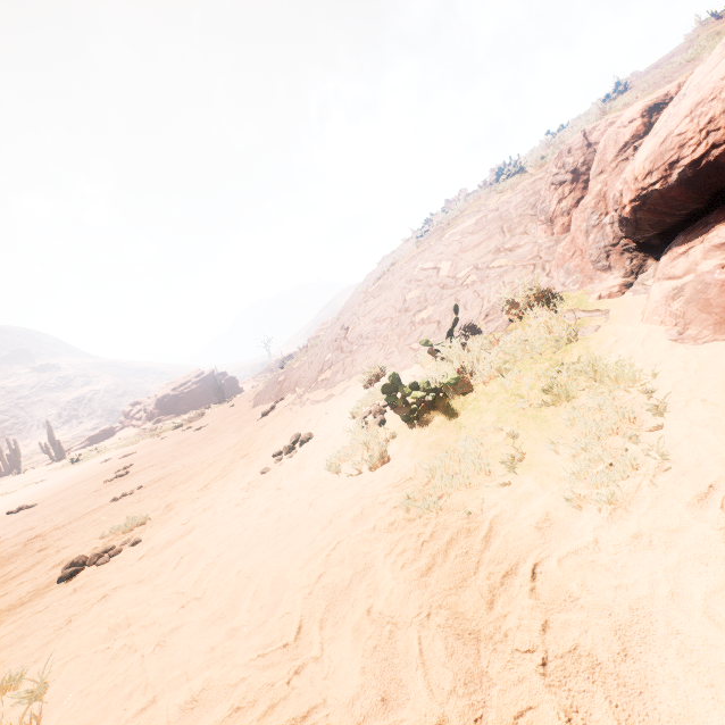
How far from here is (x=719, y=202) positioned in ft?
9.20

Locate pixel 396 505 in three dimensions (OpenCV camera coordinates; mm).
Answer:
(250, 1063, 2709)

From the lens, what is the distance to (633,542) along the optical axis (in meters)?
1.56

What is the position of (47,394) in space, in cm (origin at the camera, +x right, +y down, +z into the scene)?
(-6248, 643, 7207)

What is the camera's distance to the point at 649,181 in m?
2.88

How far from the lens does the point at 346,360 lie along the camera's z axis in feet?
26.6

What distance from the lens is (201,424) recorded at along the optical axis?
666 inches

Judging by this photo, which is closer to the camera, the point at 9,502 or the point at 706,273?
the point at 706,273

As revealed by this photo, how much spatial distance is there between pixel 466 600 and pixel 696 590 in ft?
2.84

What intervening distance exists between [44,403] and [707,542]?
3648 inches

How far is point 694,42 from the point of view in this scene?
9.26 meters

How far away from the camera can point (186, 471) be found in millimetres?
7883

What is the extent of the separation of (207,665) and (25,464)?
6422 centimetres

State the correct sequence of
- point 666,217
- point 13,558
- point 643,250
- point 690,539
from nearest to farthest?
point 690,539
point 666,217
point 643,250
point 13,558

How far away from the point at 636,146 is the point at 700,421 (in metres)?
3.42

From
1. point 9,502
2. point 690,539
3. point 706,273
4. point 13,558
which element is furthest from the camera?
point 9,502

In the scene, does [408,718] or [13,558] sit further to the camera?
[13,558]

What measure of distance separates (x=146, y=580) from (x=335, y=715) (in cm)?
273

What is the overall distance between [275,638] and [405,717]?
931mm

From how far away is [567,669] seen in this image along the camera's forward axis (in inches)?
50.4

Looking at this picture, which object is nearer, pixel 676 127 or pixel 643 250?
pixel 676 127

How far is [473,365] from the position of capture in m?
3.96

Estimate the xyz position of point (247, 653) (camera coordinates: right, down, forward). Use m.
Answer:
(-0.63, 1.58, 1.98)
